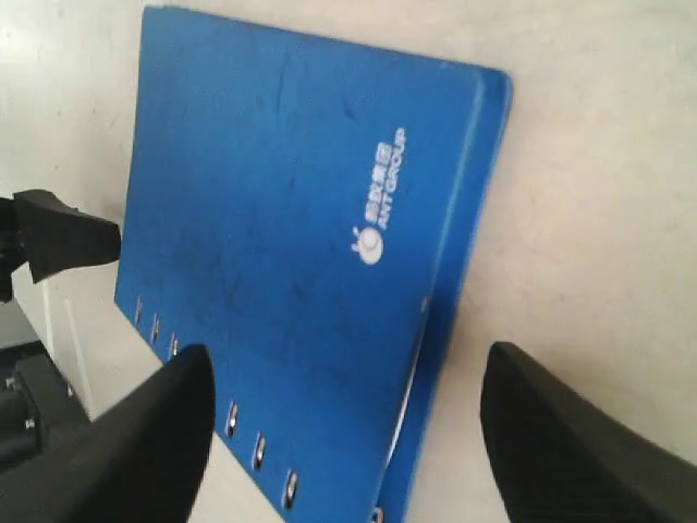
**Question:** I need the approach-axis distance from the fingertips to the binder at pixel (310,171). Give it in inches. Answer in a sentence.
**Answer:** Projected onto the approach axis, the distance from the fingertips to the binder at pixel (310,171) comes to 2 in.

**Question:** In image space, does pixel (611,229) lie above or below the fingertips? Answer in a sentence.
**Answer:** Pixel (611,229) appears above the fingertips in the frame.

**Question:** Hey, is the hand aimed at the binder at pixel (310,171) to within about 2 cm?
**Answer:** no

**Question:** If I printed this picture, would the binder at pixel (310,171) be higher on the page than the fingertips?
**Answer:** Yes.

